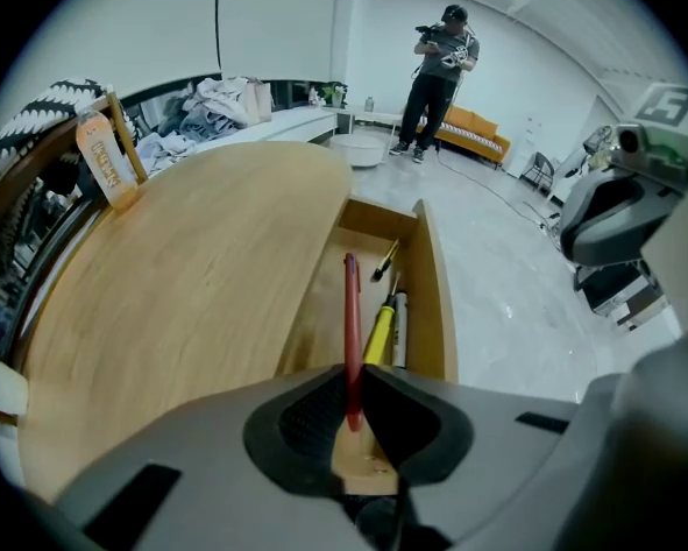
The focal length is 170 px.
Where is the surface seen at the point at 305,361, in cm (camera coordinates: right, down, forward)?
(-4.5, 9.9, 18.9)

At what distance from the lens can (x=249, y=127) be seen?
2.584 ft

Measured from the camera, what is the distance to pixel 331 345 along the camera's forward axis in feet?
0.670

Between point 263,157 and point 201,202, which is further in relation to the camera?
point 263,157

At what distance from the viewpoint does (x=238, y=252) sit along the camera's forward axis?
139 mm

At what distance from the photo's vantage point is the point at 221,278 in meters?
0.123

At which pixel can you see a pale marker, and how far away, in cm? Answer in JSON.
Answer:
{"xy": [402, 326], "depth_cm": 21.7}

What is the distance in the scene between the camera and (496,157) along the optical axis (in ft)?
6.232

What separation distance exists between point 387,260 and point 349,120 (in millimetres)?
2565

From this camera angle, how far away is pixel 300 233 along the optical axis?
15.5 cm

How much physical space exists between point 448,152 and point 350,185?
9.831 feet

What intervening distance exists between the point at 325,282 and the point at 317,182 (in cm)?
13.7

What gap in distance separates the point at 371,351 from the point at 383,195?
1122mm

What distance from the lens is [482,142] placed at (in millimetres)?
1840

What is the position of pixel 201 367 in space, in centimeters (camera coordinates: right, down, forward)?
(-8.8, 5.6, 8.6)

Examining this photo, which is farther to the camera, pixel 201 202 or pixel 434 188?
pixel 434 188

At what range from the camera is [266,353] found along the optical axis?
0.312 feet

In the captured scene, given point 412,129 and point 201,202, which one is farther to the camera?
point 412,129
